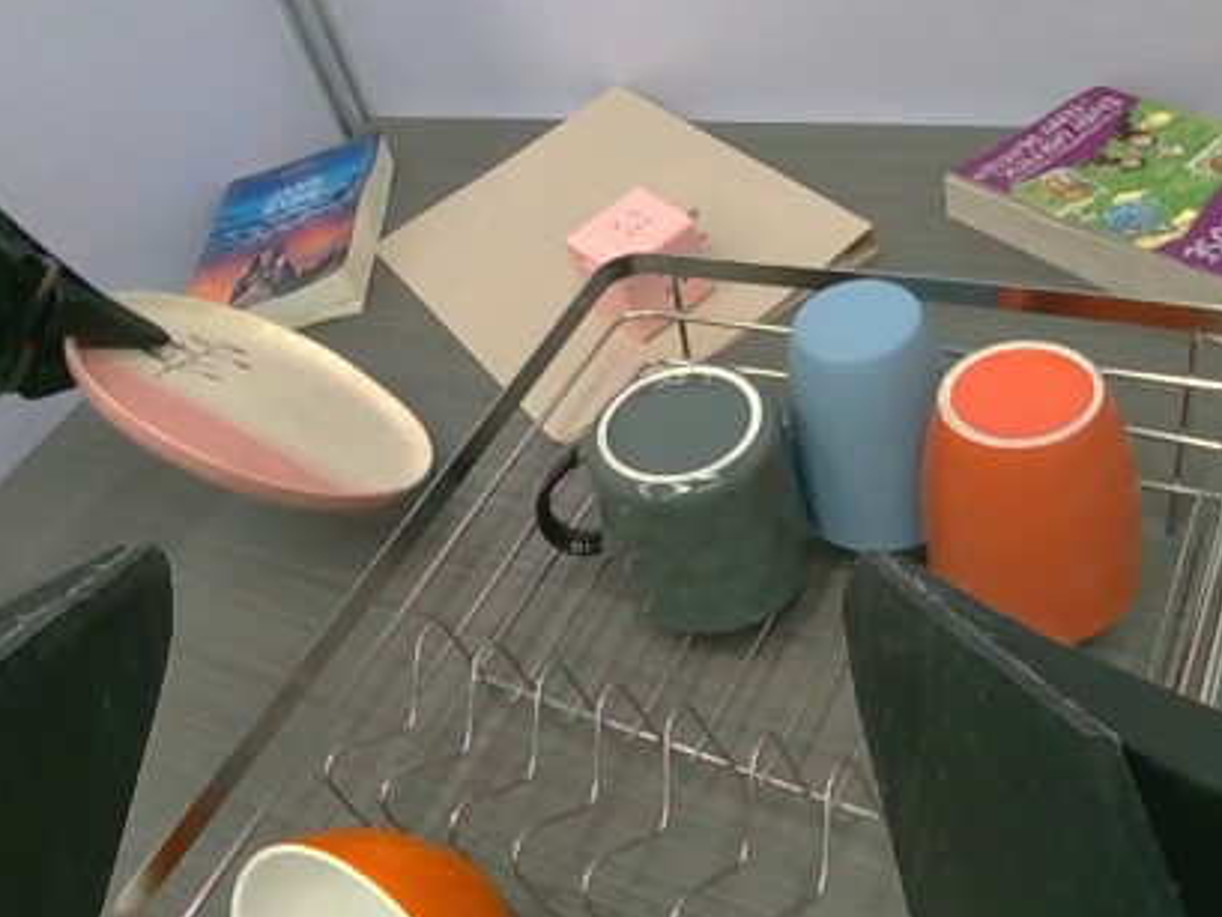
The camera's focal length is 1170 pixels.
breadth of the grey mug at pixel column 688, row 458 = 5 in
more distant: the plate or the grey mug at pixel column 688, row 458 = the plate
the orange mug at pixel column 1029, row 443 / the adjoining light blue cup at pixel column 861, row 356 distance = 3 in
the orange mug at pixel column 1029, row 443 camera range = 16 in
